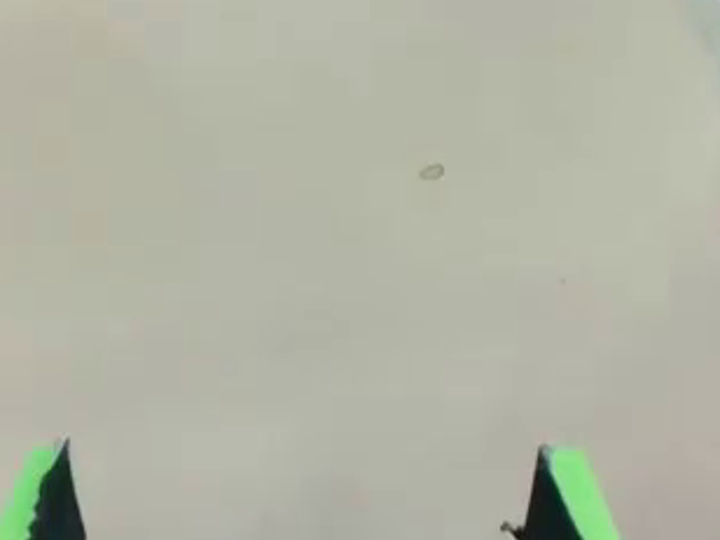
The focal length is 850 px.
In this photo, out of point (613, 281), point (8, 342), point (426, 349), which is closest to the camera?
point (8, 342)

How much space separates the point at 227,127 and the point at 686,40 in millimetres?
351

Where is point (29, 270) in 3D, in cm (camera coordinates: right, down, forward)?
(-17.2, 0.1, 41.2)

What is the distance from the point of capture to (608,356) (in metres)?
0.456

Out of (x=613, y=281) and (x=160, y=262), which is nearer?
(x=160, y=262)

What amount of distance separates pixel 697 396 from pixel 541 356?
0.103 meters

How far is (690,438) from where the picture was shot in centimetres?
44.6

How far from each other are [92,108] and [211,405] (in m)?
0.188

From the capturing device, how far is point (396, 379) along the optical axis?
42.7cm

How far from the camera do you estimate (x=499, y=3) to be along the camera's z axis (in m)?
0.552

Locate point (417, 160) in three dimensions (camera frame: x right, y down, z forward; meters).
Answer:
(0.034, -0.064, 0.485)

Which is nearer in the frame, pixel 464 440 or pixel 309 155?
pixel 464 440

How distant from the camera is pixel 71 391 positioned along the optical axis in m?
0.390

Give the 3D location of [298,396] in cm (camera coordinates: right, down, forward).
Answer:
(-3.0, 6.3, 41.3)

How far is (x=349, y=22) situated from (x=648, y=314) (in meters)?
0.260

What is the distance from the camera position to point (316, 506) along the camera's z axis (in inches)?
15.43

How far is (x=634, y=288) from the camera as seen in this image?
1.567 ft

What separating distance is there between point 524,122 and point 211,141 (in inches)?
7.69

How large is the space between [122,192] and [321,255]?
114 millimetres

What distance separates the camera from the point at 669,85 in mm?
553

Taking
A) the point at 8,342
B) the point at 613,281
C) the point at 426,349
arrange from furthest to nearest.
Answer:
the point at 613,281, the point at 426,349, the point at 8,342

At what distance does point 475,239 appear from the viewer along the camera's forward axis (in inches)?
18.49

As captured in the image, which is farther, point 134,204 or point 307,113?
point 307,113
